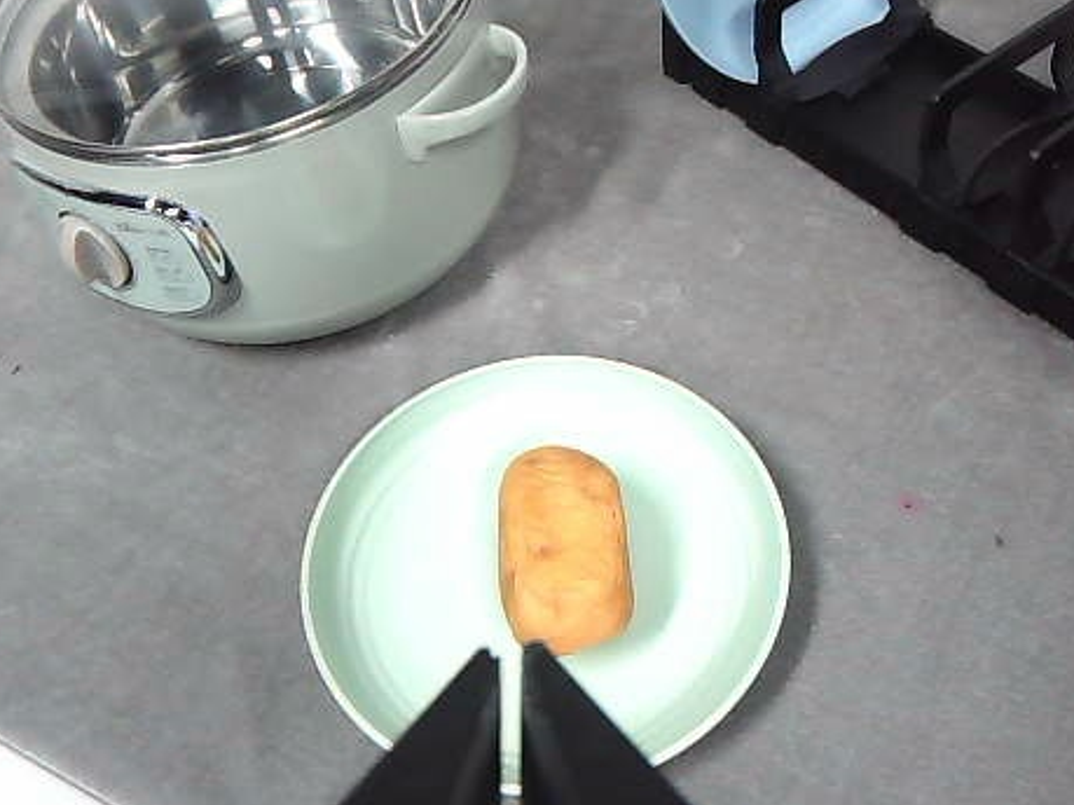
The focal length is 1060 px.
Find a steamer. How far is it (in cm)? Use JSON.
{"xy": [265, 129], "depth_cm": 43.3}
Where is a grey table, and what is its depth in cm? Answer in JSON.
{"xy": [22, 457], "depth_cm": 52.9}
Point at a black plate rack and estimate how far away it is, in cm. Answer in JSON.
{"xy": [1049, 197], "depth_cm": 51.1}
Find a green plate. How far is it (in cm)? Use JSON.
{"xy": [405, 574], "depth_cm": 45.4}
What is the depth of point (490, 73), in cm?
48.4
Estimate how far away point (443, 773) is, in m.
0.093
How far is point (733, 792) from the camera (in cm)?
39.1
